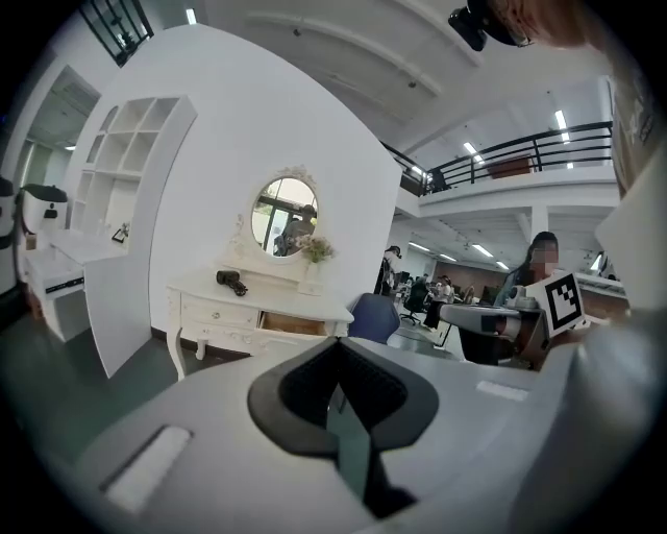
The picture puts point (335, 270) at a depth of 118.4 cm.
Point (415, 140) and the table seen at (241, 298) sit about 558.9 cm from each other.
Between point (349, 250) and point (295, 212), the distance is 49.3 cm.
By my estimate, the open drawer seen at (292, 324) is 79.2 cm from the camera.
Point (295, 212) is at a depth of 104.0 cm.
A string stretched from the open drawer seen at (292, 324) to point (460, 272) would measure 667.4 cm.
